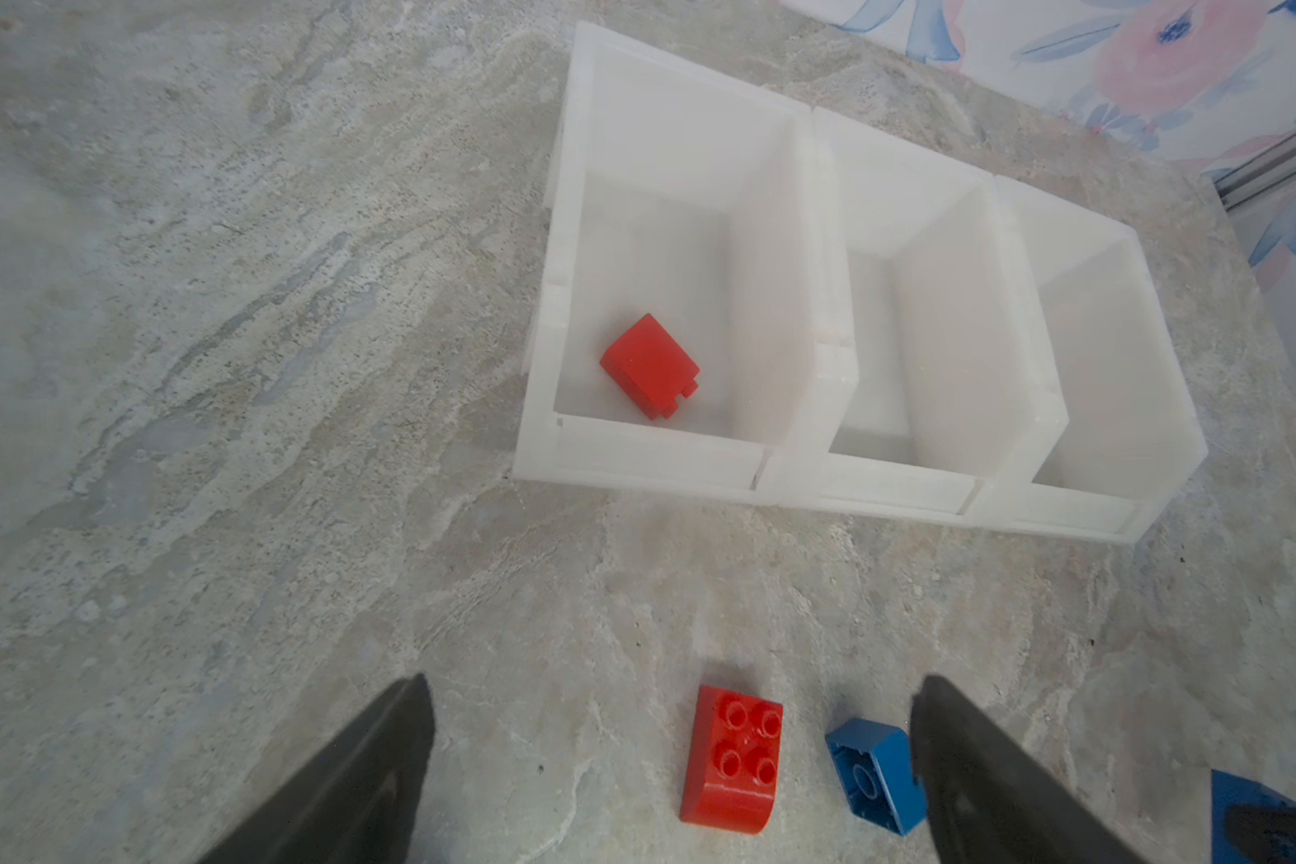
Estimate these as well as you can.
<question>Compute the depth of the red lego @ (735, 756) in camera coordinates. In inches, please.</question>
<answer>roughly 8.6 inches</answer>
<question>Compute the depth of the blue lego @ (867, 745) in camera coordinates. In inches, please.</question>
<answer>roughly 9.3 inches</answer>
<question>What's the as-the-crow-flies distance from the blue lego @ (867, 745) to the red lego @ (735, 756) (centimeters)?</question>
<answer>roughly 6.1 centimeters</answer>
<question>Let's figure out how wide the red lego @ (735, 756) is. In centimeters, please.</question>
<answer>roughly 3.5 centimeters</answer>
